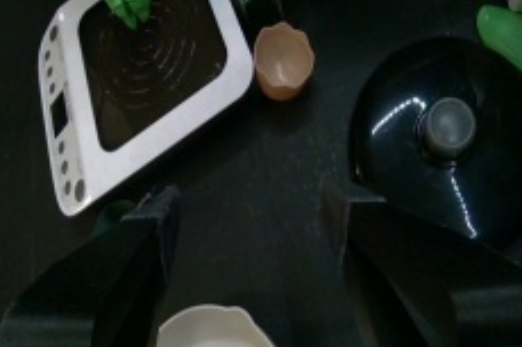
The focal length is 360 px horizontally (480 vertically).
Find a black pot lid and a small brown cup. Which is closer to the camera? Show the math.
Black pot lid: pixel (448, 134), depth ≈ 20.6 cm
Small brown cup: pixel (284, 60), depth ≈ 26.2 cm
Depths: 20.6 < 26.2
Answer: black pot lid
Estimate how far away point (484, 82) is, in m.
0.222
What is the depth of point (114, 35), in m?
0.300
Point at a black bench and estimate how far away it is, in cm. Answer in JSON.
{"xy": [284, 184], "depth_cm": 25.6}
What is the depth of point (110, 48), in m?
0.298
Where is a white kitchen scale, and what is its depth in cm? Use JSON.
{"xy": [141, 53], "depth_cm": 28.7}
